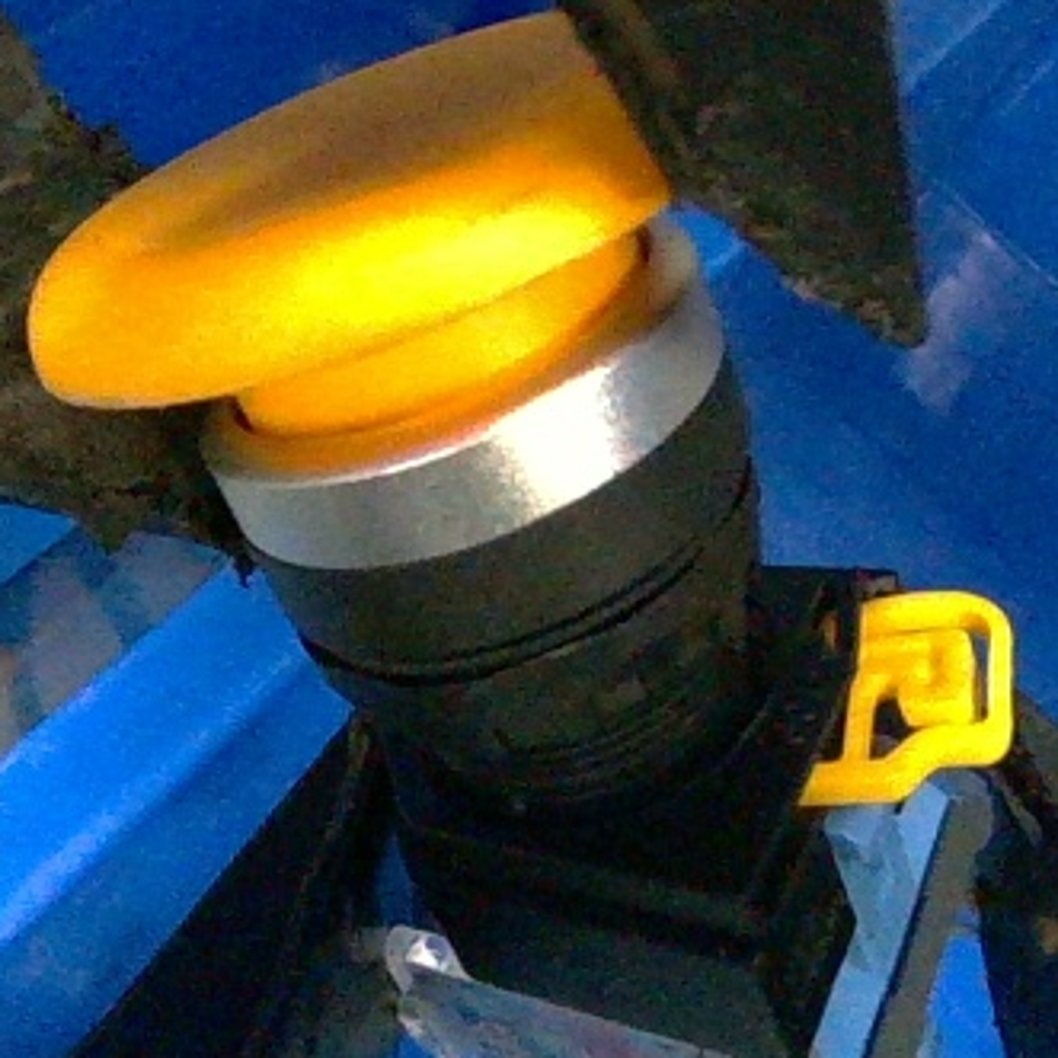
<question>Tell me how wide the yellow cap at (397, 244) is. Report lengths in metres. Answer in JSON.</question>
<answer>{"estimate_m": 0.032}</answer>
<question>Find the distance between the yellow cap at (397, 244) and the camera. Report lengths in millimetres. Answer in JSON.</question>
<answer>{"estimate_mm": 56}</answer>
